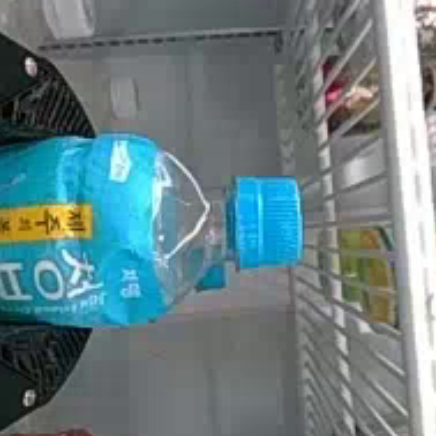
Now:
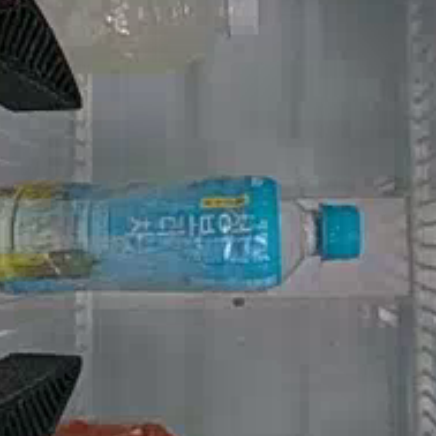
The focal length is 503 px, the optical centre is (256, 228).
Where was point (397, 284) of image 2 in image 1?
[280, 294]
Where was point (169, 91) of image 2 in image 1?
hidden
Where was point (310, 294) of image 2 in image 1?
[210, 308]
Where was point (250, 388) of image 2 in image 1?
[166, 392]
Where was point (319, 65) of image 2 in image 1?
[205, 117]
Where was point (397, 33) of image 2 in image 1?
[268, 88]
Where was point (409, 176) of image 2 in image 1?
hidden
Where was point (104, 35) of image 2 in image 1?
hidden
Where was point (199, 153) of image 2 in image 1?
hidden
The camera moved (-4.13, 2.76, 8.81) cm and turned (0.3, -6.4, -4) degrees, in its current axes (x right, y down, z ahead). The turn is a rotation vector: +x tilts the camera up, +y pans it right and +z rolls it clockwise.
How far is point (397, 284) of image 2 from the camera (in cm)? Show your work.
Match in image 1: (280, 294)
Lens distortion: small
With the camera's turn undone = (280, 294) rotated by (-0.3, 6.4, 4) degrees = (332, 301)
Shift in x = 332 - 397 = -65 px
Pixels from centre = 332 - 256 = 76 px
Depth = (focal length * move right - pixels from centre * move ahead) / shift = (503 * (-4.13) - 76 * 8.81) / (-65) = (-2077.39 - 669.56) / (-65) = -2746.95 / (-65) = 42.3 cm
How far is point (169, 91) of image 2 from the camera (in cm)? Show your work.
Match in image 1: hidden, so can't triangulate
Estimated depth: about 43.9 cm
